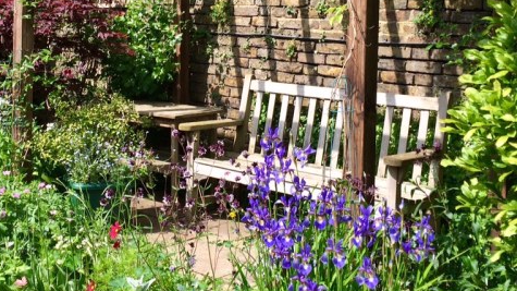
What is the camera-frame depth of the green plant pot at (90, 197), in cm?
515.2
